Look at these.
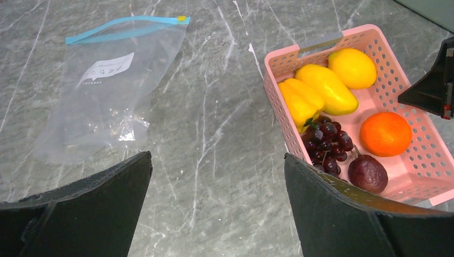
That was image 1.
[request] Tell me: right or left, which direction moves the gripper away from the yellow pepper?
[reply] left
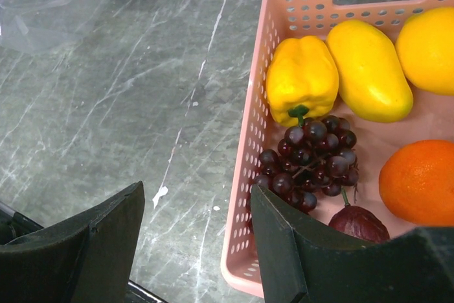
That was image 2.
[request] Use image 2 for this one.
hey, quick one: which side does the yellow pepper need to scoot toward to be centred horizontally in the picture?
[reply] left
